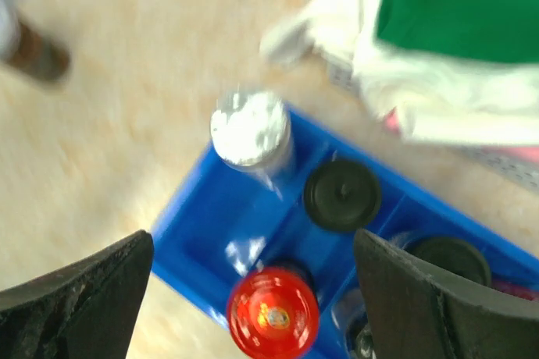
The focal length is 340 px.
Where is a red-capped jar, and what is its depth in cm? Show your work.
Position in the image: (272, 304)
Opposite edges: (229, 326), (317, 305)
Span in the image = √((317 - 229)² + (326 - 305)²) = 90 px
Actual span ≈ 6.4 cm
Depth = focal length × actual span / span in the image = 340 × 6.4 / 90 = 24.2 cm
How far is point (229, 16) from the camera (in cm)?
41.8
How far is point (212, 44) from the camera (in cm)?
41.7
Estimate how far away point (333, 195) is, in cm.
26.5
